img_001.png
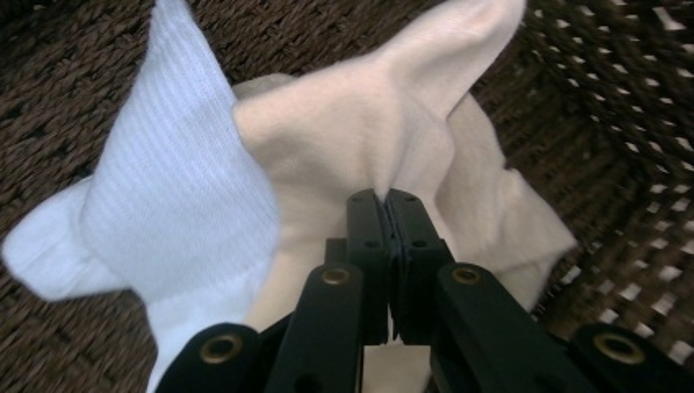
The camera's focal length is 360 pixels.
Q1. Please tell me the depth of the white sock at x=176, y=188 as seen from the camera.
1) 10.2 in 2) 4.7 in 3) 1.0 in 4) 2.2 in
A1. 2

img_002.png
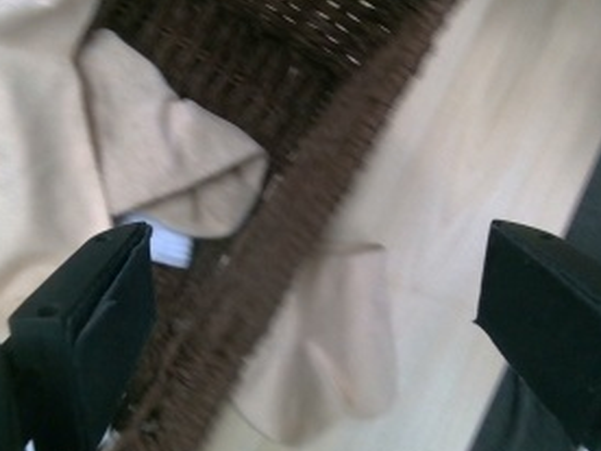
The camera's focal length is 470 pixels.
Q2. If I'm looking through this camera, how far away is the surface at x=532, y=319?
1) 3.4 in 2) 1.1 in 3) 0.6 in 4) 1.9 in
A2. 1

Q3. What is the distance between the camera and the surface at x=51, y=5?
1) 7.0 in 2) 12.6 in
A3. 1

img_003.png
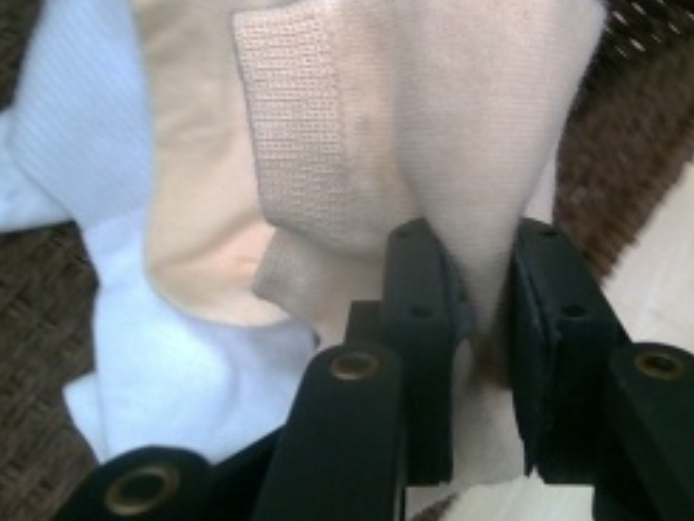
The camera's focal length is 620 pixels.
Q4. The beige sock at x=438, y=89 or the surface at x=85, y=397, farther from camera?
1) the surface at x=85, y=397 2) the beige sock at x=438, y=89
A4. 1

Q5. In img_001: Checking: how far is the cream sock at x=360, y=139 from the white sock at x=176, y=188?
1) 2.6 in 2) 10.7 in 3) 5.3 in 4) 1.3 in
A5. 1

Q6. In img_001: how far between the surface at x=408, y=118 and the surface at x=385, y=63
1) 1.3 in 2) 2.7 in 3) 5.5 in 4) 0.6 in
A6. 4

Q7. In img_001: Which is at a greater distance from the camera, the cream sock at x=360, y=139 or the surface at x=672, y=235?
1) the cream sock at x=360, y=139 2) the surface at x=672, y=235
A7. 2

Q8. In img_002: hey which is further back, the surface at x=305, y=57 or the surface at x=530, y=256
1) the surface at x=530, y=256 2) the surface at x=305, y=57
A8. 2

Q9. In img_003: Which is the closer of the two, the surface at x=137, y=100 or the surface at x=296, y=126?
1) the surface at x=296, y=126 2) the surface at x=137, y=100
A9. 1

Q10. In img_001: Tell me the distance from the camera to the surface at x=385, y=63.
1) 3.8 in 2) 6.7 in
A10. 1

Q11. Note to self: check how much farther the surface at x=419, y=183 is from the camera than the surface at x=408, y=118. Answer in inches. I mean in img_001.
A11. 0.8 in

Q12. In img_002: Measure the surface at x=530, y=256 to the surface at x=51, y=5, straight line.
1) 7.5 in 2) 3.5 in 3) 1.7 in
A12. 1

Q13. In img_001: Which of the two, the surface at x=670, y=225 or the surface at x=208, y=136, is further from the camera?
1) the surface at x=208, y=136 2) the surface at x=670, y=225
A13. 2

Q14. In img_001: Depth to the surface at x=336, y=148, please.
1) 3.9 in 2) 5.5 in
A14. 1

